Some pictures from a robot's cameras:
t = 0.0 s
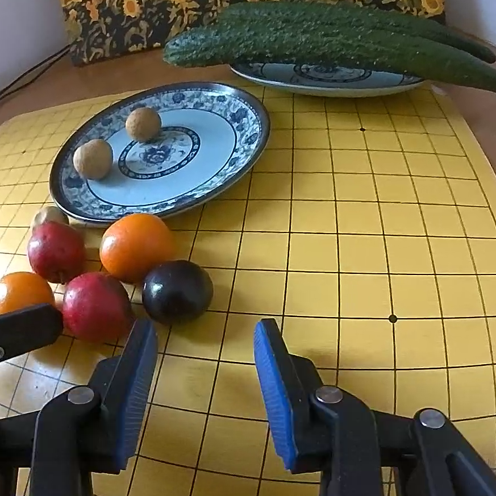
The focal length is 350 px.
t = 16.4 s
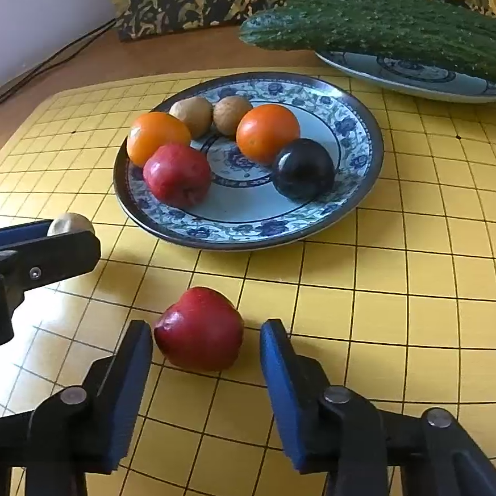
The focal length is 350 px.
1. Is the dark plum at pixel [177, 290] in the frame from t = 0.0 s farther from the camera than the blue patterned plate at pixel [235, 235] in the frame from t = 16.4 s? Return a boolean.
False
